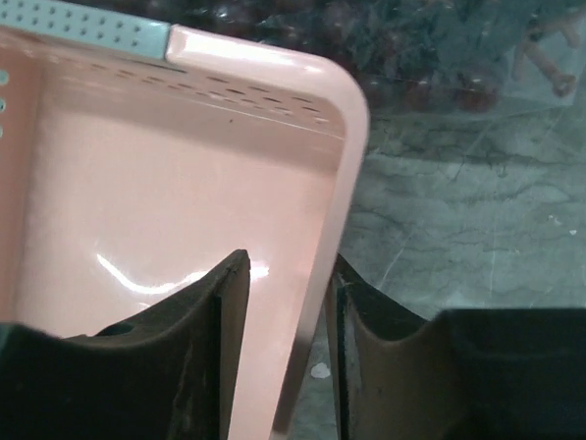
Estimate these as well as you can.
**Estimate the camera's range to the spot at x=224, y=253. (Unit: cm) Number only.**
21.3

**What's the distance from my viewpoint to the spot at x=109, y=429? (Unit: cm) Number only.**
4.2

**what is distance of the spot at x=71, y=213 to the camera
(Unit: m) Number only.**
0.233

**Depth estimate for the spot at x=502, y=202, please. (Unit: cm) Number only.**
17.6

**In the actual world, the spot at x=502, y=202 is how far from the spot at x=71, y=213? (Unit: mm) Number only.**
237

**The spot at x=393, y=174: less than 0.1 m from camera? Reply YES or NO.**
NO.

